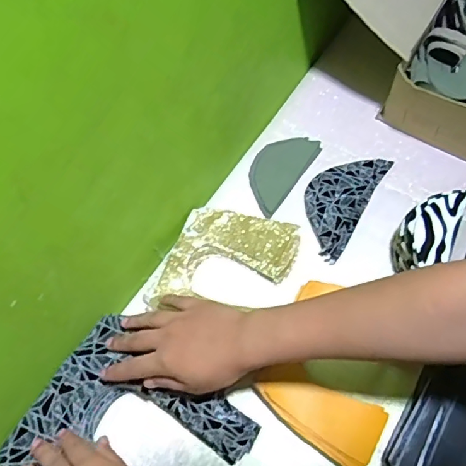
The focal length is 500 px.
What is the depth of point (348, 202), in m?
0.592
